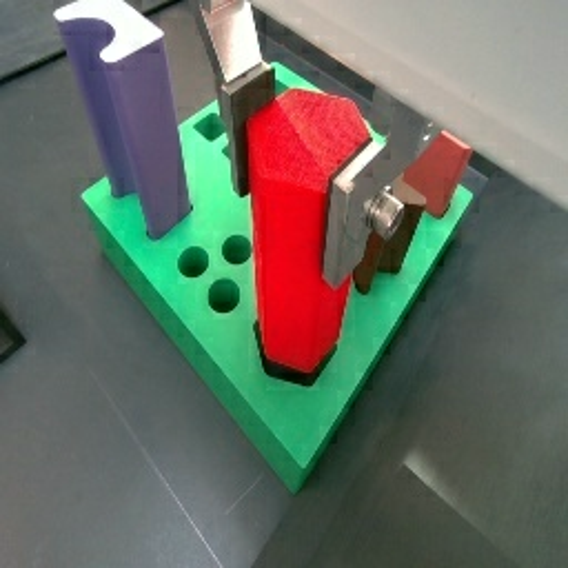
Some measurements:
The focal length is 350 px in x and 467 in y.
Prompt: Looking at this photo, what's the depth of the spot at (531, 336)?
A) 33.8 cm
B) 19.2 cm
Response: B)

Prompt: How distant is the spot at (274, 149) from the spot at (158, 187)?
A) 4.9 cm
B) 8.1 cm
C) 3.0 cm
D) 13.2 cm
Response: D)

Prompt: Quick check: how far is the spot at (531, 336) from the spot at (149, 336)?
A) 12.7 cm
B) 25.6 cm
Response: B)

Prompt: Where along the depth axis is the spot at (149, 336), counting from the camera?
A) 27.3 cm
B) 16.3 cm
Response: A)

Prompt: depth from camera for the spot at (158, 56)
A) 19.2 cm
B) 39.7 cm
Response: A)

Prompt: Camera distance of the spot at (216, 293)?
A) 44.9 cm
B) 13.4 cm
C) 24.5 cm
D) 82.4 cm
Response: C)

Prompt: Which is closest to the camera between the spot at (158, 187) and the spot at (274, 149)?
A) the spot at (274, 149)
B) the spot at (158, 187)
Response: A)

